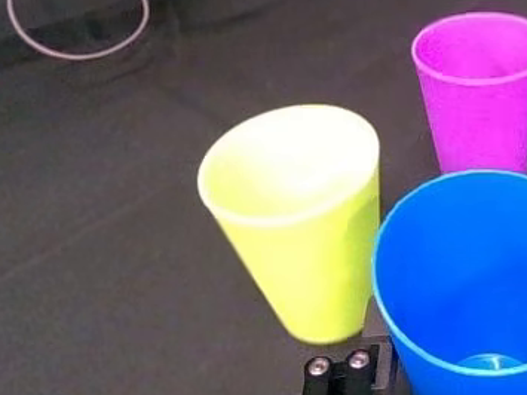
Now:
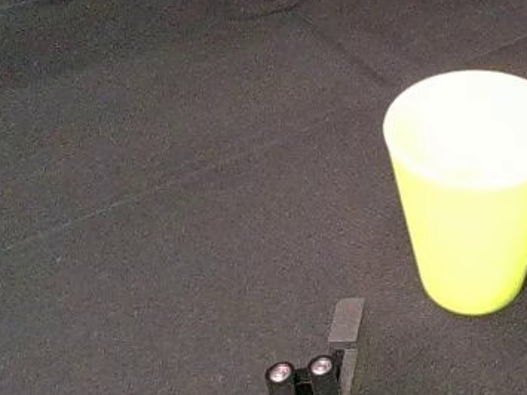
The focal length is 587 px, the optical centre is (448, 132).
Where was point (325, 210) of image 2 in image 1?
[181, 268]
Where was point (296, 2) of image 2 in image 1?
[143, 62]
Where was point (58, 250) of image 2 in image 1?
out of view
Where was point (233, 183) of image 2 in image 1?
[82, 259]
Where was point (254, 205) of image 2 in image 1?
[106, 278]
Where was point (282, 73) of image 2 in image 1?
[132, 137]
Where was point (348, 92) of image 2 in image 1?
[200, 146]
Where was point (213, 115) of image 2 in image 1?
[57, 193]
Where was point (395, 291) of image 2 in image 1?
[255, 336]
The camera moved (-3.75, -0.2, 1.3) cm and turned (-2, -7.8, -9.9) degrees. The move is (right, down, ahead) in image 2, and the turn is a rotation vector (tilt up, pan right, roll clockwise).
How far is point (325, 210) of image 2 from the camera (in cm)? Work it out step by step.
In image 1: (181, 268)
Lens distortion: small
Without the rotation = (181, 268) rotated by (2, 7.8, 9.9) degrees = (257, 202)
Parallax in x = 257 - 325 = -68 px
Pixels from centre = 257 - 448 = -191 px
Depth = (focal length × move right - pixels from centre × move ahead) / parallax = (587 × (-3.75) - (-191) × 1.3) / (-68) = (-2201.25 - (-248.3)) / (-68) = -1952.95 / (-68) = 28.7 cm
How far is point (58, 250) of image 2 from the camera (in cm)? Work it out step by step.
In image 1: out of view, so can't triangulate
Depth ≈ 25.9 cm
